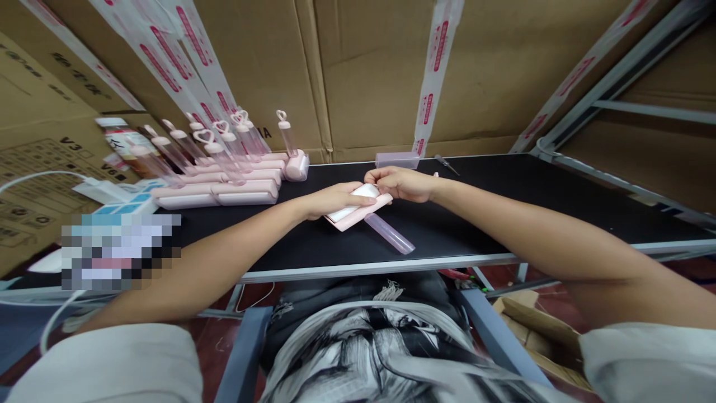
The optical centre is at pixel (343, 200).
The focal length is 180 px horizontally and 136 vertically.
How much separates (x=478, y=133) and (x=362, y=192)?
1.489ft

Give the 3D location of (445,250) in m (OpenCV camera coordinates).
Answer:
(0.175, 0.113, 0.302)

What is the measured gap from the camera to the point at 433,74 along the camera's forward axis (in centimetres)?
36.7

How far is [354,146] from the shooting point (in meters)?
0.494

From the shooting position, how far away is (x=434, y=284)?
45.4 cm

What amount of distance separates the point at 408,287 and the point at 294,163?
477mm

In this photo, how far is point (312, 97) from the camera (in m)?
0.387

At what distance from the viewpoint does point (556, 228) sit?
0.709 ft

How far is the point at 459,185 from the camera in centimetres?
25.6

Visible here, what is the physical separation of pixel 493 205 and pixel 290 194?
1.395ft

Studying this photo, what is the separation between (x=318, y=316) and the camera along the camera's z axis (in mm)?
370

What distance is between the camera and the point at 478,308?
15.07 inches

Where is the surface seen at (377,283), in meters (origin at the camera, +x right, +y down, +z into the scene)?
(0.086, 0.272, 0.441)

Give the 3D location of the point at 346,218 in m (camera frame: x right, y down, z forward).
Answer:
(0.005, 0.038, 0.290)

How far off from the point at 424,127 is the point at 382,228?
1.273 ft

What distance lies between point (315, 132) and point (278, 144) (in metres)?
0.109

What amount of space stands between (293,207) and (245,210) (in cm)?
21.2

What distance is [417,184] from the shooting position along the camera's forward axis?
266 millimetres
